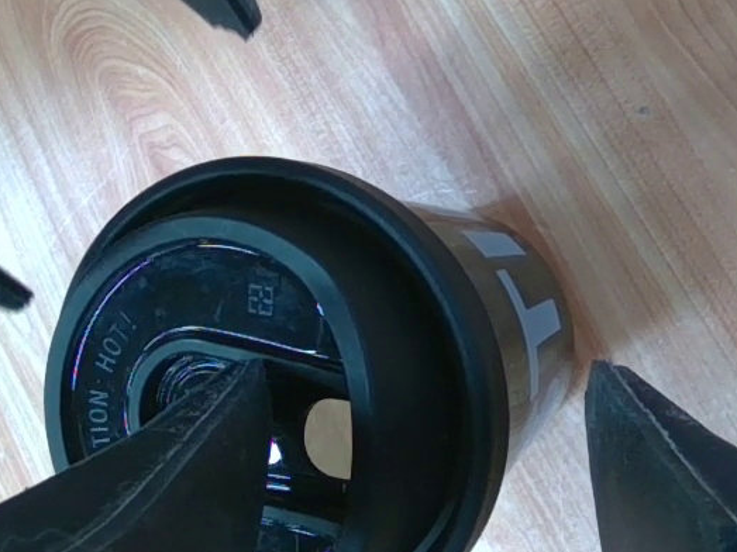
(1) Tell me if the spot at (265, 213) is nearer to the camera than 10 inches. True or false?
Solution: true
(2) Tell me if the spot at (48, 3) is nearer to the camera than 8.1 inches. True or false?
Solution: false
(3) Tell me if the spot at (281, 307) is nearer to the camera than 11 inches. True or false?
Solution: true
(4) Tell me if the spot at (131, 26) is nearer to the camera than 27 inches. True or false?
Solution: true
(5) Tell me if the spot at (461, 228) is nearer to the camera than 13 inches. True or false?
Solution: true
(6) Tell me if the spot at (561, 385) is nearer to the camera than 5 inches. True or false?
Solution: false
